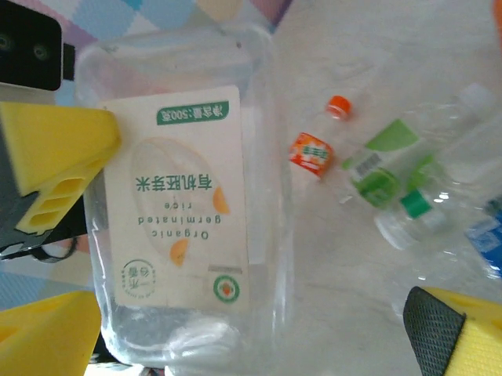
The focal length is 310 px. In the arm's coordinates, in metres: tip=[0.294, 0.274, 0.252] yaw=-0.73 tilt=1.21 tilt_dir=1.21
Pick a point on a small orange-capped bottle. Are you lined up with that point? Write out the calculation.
Small orange-capped bottle: at (314, 150)
Going straight down, the gripper lands at: (469, 361)
Error right in the picture: about -0.076 m
Error up in the picture: about 0.234 m
Picture right, in the arm's axes = (cos(yaw), sin(yaw)) = (cos(-0.73), sin(-0.73)) = (0.745, -0.667)
Picture up, in the arm's axes = (-sin(yaw), cos(yaw)) = (0.667, 0.745)
Move = error right * picture right + error up * picture up = -0.076 * (0.745, -0.667) + 0.234 * (0.667, 0.745) = (0.099, 0.225) m
New position = tip + move = (0.294, 0.274) + (0.099, 0.225) = (0.393, 0.499) m
Length of the move = sqrt(0.099^2 + 0.225^2) = 0.246 m
Lined up (within 0.02 m)? 0.246 >= 0.02, so no
